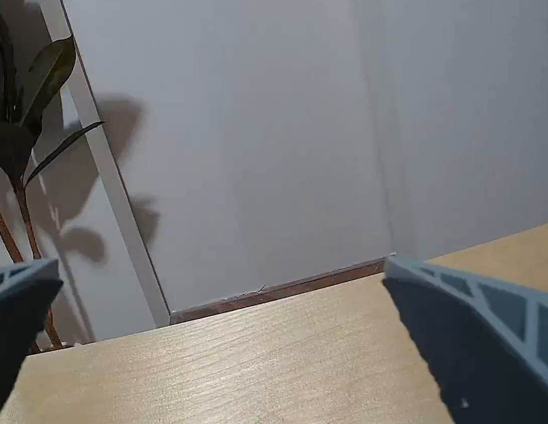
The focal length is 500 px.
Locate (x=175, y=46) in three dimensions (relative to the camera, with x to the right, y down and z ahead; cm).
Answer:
(-27.0, -45.2, 130.6)

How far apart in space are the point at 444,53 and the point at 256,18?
50.9 cm

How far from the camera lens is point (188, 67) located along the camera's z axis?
1338 millimetres

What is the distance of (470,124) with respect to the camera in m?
1.342

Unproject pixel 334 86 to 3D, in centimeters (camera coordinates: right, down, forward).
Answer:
(18.4, -36.1, 142.6)

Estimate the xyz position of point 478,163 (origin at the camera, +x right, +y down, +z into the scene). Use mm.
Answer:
(582, -126, 1400)

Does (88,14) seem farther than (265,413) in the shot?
Yes

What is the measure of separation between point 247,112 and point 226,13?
297 mm

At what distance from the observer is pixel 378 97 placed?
4.572ft

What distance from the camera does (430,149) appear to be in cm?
135.7

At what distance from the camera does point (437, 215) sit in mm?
1459

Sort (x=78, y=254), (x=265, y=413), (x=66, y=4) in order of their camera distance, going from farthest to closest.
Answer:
(x=78, y=254)
(x=66, y=4)
(x=265, y=413)

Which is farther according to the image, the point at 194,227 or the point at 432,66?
the point at 194,227

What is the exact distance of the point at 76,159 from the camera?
1.229 meters

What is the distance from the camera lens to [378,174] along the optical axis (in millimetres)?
1581

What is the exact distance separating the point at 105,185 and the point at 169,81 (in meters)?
0.346

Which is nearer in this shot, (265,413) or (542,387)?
(542,387)

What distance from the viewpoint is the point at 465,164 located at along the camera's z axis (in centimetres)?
139.4

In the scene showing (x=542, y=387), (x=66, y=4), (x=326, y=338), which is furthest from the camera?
(x=66, y=4)

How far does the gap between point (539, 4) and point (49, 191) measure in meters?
1.391

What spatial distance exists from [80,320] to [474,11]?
4.587 feet

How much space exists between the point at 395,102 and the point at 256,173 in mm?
476

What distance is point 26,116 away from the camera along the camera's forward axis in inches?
41.19
